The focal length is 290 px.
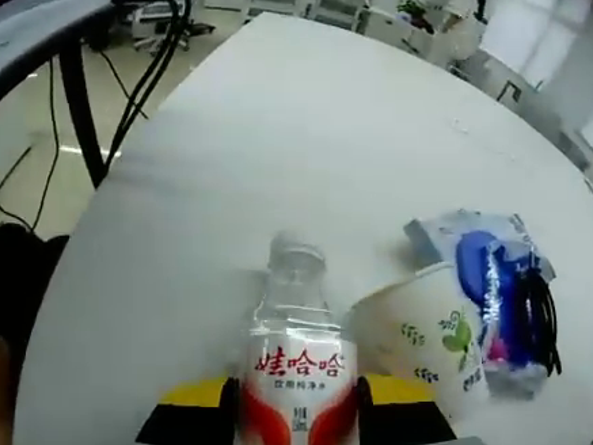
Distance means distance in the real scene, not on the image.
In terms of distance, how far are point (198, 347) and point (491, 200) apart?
15.60 inches

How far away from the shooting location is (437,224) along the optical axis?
24.0cm

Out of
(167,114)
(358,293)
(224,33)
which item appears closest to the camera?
(358,293)

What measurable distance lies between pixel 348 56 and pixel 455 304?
0.627m

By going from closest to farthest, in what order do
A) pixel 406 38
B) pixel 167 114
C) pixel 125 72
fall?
pixel 167 114 → pixel 125 72 → pixel 406 38

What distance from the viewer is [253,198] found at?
22.6 cm

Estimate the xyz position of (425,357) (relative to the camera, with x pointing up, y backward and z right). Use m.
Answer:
(-0.065, -0.121, 0.064)

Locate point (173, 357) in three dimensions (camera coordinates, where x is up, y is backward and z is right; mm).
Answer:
(-74, -138, -70)

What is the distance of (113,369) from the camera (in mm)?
123

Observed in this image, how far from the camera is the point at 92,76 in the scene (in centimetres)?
182.7

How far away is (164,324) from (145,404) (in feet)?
0.163

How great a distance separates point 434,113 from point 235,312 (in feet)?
1.691

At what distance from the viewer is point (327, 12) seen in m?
2.384

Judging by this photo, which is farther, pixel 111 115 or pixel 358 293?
pixel 111 115

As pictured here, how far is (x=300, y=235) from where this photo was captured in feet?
0.700

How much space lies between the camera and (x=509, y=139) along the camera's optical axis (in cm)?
60.8

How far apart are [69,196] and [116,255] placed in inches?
53.82

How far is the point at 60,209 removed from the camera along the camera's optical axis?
3.401ft

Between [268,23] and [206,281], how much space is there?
2.555 feet

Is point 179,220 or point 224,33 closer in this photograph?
point 179,220

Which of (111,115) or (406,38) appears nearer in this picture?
(111,115)

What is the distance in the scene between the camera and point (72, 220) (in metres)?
1.020

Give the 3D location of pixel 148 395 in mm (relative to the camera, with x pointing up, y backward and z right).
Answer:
(-91, -120, -81)
